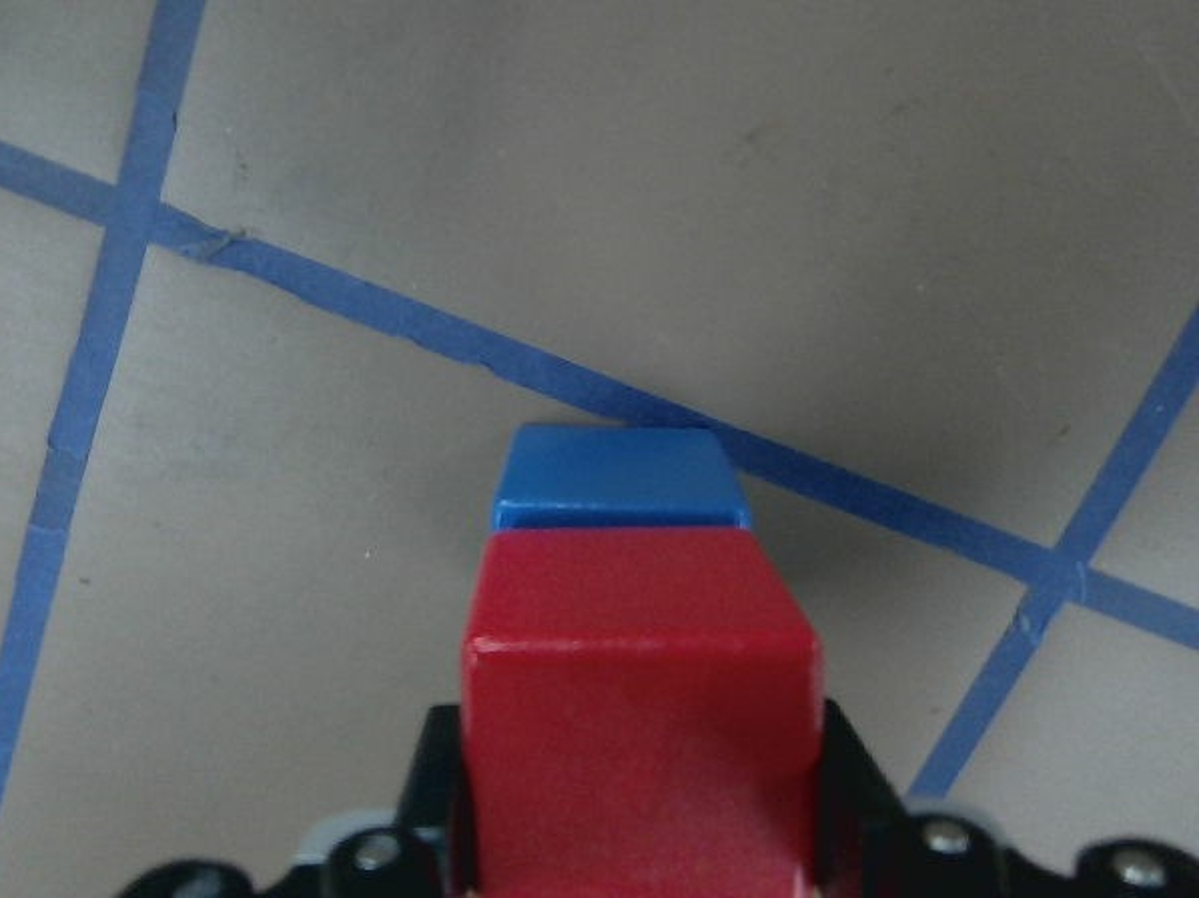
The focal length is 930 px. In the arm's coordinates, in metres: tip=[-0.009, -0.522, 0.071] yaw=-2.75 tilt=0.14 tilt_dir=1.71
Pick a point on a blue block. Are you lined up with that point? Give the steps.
Blue block: pixel (616, 484)
Where the gripper would land: (632, 758)
Offset right in the image ≈ -0.002 m
Offset up in the image ≈ 0.039 m
Image right, in the arm's axes = (cos(yaw), sin(yaw)) = (cos(-2.75), sin(-2.75)) = (-0.924, -0.382)
Image up, in the arm's axes = (-sin(yaw), cos(yaw)) = (0.382, -0.924)
Move = offset right · image right + offset up · image up = -0.002 · (-0.924, -0.382) + 0.039 · (0.382, -0.924) = (0.017, -0.035) m
Goal = tip + move = (-0.009, -0.522) + (0.017, -0.035) = (0.008, -0.557) m
Length of the move = √(0.017² + (-0.035)²) = 0.039 m
Lined up (within 0.02 m)? 0.039 ≥ 0.02, so no
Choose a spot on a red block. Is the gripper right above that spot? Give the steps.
Red block: pixel (638, 708)
Where the gripper would land: (632, 758)
Offset right in the image ≈ 0.000 m
Offset up in the image ≈ 0.025 m
Image right, in the arm's axes = (cos(yaw), sin(yaw)) = (cos(-2.75), sin(-2.75)) = (-0.924, -0.382)
Image up, in the arm's axes = (-sin(yaw), cos(yaw)) = (0.382, -0.924)
Move = offset right · image right + offset up · image up = 0.000 · (-0.924, -0.382) + 0.025 · (0.382, -0.924) = (0.010, -0.023) m
Goal = tip + move = (-0.009, -0.522) + (0.010, -0.023) = (0.001, -0.545) m
Length of the move = √(0.010² + (-0.023)²) = 0.025 m
Lined up (within 0.02 m)? 0.025 ≥ 0.02, so no
